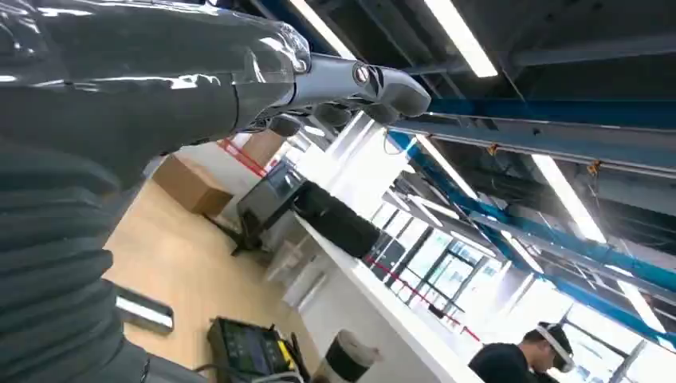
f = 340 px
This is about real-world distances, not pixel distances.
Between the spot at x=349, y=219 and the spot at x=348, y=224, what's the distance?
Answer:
0.017 metres.
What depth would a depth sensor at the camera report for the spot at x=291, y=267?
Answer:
1.149 metres.
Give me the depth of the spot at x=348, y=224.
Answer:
0.977 metres.
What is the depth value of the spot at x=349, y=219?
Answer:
0.973 metres.
